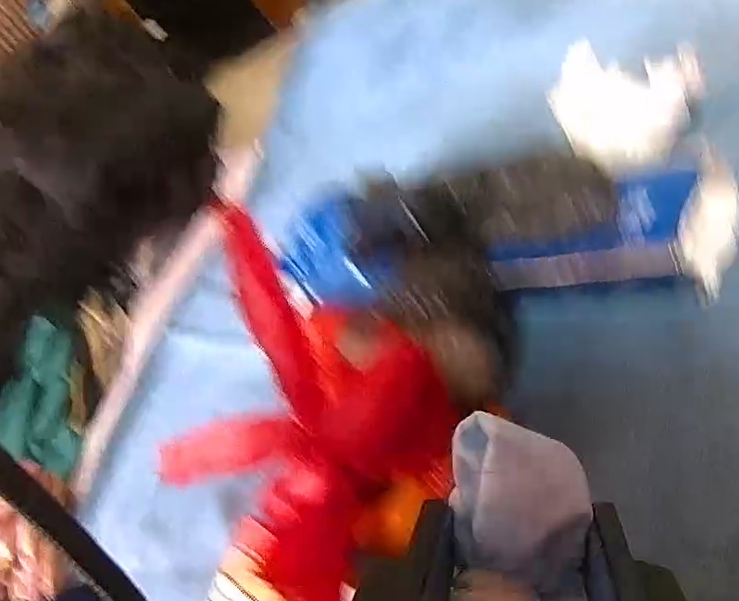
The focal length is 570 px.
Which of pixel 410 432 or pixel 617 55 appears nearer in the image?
pixel 410 432

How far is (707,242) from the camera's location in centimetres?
16.3

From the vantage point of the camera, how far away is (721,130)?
0.221 meters

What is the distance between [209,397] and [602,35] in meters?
0.378

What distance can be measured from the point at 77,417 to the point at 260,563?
48.5 cm

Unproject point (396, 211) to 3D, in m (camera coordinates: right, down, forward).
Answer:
(0.010, -0.035, 0.223)

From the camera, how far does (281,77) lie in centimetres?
66.0

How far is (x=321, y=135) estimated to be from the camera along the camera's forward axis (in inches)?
22.73

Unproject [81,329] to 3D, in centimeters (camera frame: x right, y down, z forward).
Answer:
(-34.1, 2.3, 60.4)

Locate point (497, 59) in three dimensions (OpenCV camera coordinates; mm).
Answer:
(97, -205, 441)

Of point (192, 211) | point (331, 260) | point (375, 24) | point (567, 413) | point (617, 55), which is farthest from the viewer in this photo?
point (192, 211)

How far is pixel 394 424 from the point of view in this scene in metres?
0.165

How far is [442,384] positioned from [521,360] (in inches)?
2.04

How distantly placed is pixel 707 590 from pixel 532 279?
120 mm

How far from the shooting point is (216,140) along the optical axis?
78.5cm

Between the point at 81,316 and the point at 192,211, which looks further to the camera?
the point at 192,211

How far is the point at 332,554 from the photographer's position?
0.530 feet

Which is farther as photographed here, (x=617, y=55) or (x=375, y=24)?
(x=375, y=24)

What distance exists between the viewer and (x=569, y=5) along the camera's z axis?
1.483ft

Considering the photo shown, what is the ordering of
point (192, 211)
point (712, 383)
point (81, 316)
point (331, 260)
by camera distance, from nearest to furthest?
point (712, 383) < point (331, 260) < point (81, 316) < point (192, 211)

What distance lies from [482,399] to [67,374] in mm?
545

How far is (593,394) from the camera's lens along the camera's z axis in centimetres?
18.2

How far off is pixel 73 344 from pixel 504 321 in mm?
547
